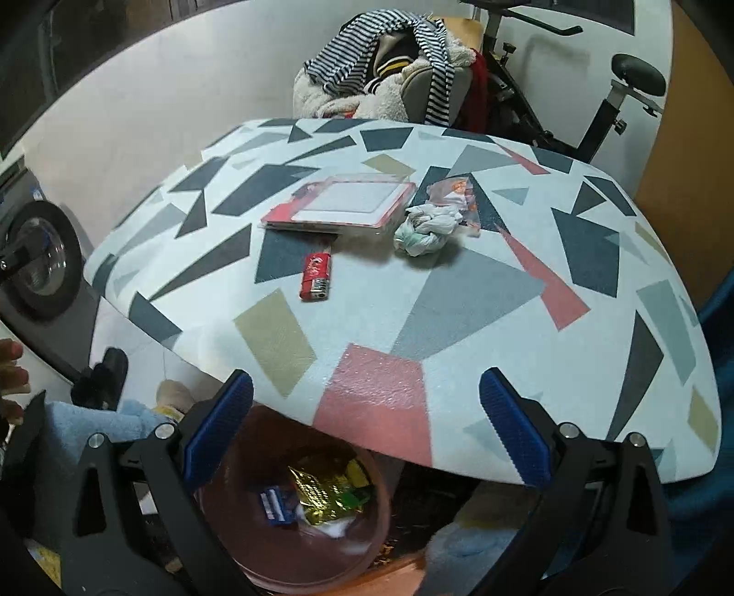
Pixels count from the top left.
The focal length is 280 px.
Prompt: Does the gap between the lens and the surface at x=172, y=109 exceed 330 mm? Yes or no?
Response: yes

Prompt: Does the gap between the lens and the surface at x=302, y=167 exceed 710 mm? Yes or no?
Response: no

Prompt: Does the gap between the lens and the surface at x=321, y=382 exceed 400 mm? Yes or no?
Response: no

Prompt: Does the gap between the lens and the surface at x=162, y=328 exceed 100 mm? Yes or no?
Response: yes

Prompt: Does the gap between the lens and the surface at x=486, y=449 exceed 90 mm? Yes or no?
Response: yes

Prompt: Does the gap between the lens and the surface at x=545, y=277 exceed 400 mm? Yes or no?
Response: no

